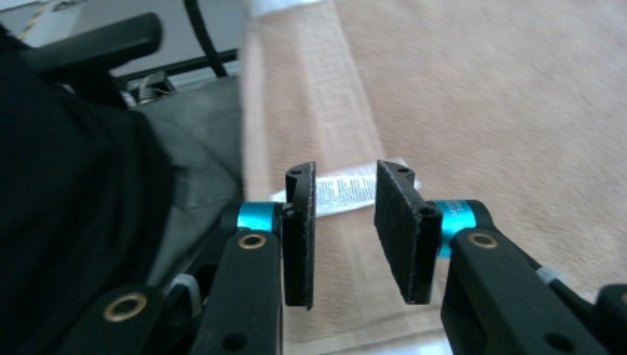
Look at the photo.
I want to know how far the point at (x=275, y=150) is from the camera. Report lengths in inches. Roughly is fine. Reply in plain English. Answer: The point at (x=275, y=150) has a depth from the camera of 10 inches.
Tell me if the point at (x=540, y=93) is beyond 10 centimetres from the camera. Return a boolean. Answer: True
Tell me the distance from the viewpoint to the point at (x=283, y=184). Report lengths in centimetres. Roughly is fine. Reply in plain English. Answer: The camera is separated from the point at (x=283, y=184) by 23 centimetres.
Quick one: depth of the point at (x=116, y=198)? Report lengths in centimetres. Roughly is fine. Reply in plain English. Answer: Seen from the camera, the point at (x=116, y=198) lies at a depth of 29 centimetres.
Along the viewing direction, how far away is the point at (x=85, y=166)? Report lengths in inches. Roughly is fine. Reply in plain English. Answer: The point at (x=85, y=166) sits 11 inches from the camera.
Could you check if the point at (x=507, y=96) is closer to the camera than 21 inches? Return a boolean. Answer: True
